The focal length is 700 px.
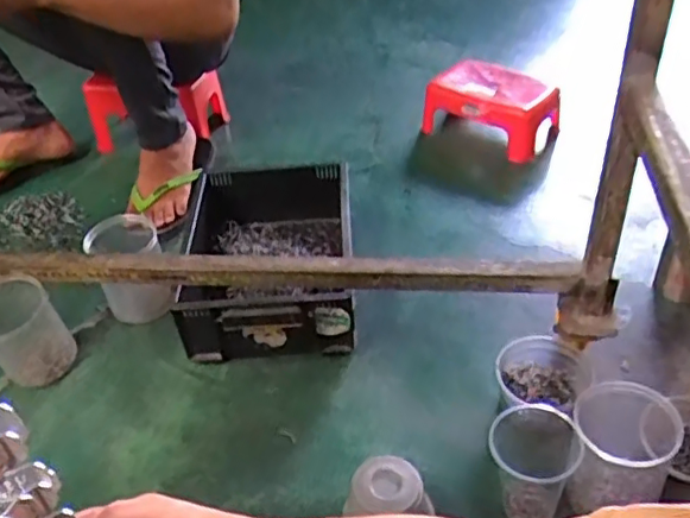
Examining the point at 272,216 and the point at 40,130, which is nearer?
the point at 272,216

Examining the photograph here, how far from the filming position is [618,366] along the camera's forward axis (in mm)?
997

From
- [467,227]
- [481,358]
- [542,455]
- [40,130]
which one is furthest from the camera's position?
[40,130]

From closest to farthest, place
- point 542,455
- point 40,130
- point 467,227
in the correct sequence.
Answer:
point 542,455 < point 467,227 < point 40,130

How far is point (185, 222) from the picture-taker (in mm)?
1165

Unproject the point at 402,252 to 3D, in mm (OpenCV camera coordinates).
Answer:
(105, -12, 1289)

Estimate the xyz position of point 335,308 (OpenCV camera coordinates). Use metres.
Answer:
(-0.013, 0.066, 0.946)

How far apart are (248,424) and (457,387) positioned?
0.948ft

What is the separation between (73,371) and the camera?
3.336ft

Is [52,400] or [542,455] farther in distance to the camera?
[52,400]

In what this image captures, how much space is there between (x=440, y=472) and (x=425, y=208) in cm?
52.4

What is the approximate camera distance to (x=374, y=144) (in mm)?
1416

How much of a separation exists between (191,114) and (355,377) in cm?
64.4

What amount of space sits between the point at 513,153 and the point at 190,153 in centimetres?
65.8

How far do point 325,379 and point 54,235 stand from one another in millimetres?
596

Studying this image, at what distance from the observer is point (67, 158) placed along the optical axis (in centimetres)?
145.4

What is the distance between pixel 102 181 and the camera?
1.372 m

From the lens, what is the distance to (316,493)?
33.45 inches

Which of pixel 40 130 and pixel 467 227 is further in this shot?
pixel 40 130

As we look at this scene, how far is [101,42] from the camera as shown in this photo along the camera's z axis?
1.105 metres

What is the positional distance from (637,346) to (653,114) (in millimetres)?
488

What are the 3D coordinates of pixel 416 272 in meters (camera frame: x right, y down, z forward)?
(0.089, 0.017, 0.877)

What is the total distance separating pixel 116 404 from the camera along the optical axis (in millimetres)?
965
